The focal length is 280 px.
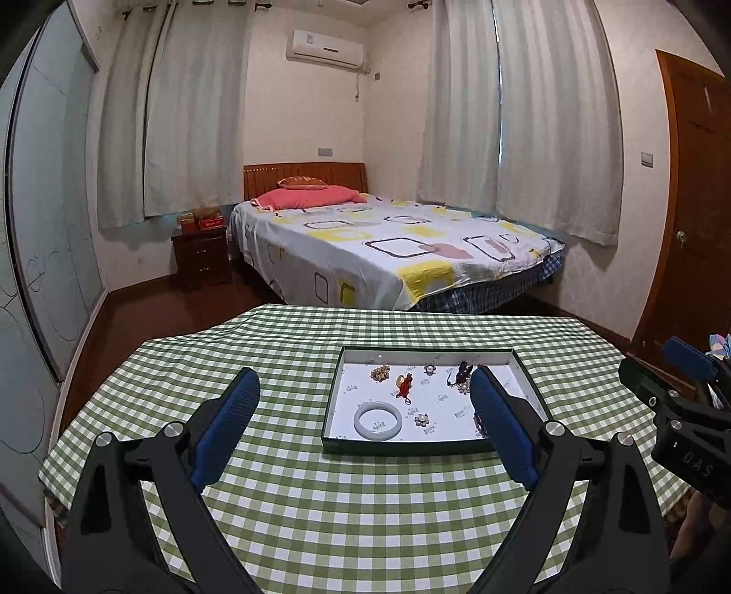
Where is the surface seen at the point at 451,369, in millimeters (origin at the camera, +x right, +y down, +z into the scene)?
(159, 140, 497)

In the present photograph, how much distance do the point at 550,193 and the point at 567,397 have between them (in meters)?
1.57

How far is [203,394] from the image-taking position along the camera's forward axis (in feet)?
1.34

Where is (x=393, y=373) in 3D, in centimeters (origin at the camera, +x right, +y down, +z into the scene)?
(4.8, 14.1, 49.0)

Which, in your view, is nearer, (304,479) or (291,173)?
(304,479)

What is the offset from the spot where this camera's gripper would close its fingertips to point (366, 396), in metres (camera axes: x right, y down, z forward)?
(0.000, 0.129, 0.306)

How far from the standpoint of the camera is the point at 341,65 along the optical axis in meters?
2.31

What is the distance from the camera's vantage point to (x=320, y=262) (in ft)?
3.50

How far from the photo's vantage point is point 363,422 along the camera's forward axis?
38.4 centimetres

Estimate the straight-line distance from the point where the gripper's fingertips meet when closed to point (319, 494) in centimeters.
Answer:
25.4

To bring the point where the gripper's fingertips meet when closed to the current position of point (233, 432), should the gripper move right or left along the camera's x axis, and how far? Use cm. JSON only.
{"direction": "left", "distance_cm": 4.8}

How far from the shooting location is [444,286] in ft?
2.81

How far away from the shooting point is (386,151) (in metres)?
2.69

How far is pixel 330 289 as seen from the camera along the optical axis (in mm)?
1036

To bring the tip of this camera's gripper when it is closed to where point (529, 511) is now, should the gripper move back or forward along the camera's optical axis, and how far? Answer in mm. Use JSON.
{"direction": "back", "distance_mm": 88}

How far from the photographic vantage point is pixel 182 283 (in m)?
1.94

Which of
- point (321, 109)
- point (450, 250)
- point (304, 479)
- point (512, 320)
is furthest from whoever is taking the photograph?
point (321, 109)

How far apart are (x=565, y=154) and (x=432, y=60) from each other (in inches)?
54.38

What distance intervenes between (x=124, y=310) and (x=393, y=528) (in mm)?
2419

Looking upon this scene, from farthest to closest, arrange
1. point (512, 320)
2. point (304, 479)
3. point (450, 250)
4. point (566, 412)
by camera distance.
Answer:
1. point (450, 250)
2. point (512, 320)
3. point (566, 412)
4. point (304, 479)

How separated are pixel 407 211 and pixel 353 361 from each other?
1.68 m

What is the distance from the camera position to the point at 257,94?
2.04 metres

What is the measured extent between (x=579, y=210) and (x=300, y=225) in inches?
66.83

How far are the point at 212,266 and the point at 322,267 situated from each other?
57.26 inches

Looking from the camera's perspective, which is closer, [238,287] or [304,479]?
[304,479]

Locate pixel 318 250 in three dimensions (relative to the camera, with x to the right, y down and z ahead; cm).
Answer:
(-18.6, -17.5, 108.2)

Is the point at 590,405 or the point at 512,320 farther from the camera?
the point at 512,320
